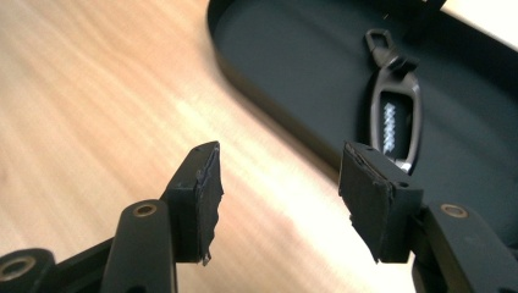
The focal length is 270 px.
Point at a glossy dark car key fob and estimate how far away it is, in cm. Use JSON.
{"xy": [396, 115], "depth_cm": 19.1}
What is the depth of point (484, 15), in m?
0.246
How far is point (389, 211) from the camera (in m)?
0.069
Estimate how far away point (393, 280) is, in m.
0.163
